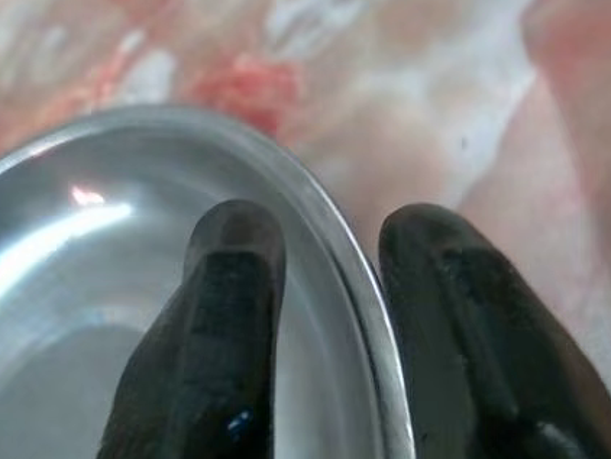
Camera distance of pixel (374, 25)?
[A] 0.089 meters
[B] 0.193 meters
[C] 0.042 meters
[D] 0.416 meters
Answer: B
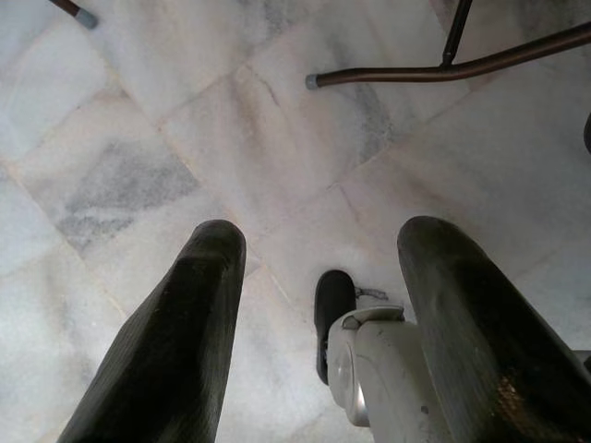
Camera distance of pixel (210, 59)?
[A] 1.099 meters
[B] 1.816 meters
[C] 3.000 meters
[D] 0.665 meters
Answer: D
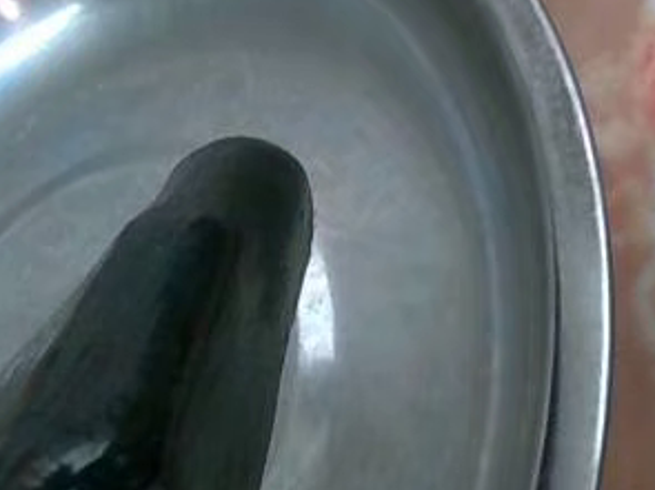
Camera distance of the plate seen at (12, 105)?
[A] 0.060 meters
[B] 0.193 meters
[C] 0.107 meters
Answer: B
